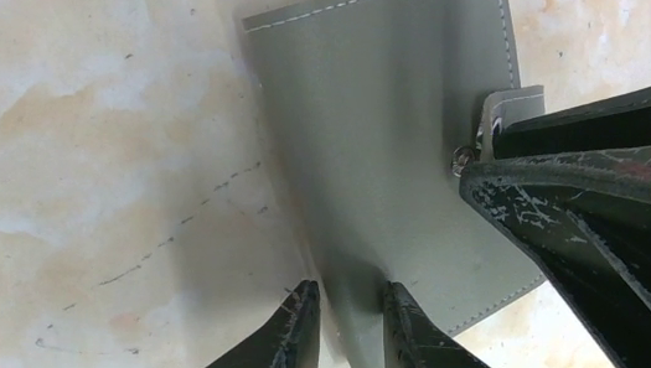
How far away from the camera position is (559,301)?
0.668 ft

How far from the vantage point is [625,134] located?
117mm

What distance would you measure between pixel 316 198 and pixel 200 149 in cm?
3.2

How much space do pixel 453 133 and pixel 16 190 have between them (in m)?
0.107

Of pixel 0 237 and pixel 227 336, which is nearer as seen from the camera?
pixel 0 237

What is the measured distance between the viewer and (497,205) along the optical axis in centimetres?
12.7

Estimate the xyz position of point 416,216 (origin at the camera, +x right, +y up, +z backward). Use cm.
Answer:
(2.5, -0.9, -14.8)

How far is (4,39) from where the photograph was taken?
115 millimetres

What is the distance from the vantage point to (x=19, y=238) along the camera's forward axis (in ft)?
0.395

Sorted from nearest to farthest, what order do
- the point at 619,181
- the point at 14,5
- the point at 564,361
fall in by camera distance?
1. the point at 619,181
2. the point at 14,5
3. the point at 564,361

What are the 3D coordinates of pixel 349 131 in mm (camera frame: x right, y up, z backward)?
(6, 13, -137)

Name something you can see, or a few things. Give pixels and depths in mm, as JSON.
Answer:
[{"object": "card holder", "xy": [386, 140], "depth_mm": 141}]

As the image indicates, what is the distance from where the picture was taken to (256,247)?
0.475ft

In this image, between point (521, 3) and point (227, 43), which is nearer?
point (227, 43)

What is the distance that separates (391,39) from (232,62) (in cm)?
4.0

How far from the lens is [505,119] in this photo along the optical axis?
14.6 cm

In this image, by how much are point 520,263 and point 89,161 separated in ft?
0.410

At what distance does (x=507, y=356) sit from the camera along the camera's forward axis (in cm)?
19.6
